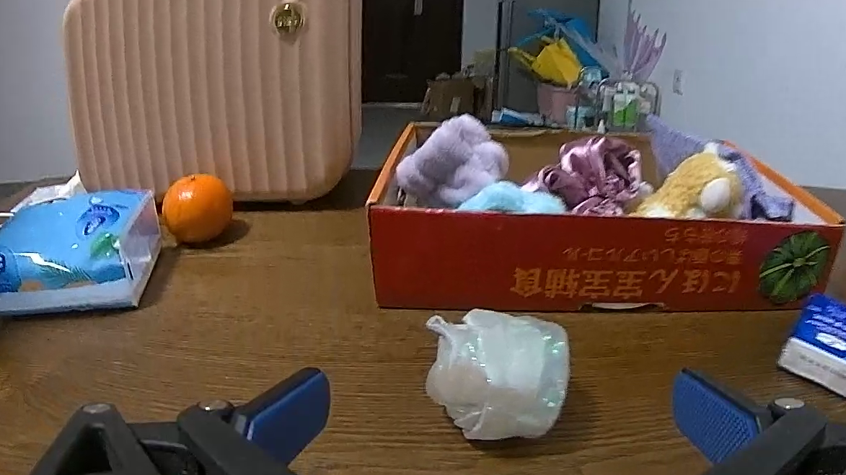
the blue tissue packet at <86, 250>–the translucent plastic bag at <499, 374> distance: 11.3 inches
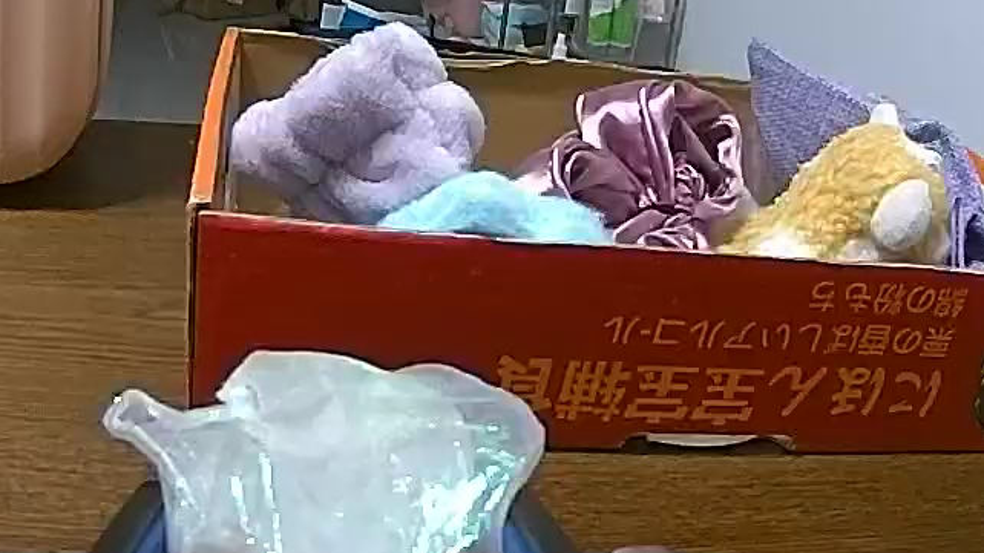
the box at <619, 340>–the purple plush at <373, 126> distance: 3.7 inches
